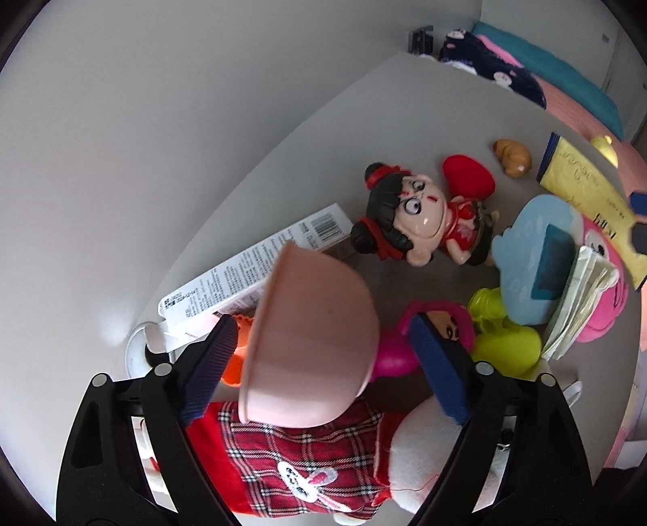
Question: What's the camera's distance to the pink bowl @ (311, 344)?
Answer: around 0.086 m

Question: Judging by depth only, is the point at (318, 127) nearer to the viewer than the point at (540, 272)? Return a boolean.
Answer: false

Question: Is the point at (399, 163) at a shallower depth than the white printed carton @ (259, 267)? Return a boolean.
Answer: false

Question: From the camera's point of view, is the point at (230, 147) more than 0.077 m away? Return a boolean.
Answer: true

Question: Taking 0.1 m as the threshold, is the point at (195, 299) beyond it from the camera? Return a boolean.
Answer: true

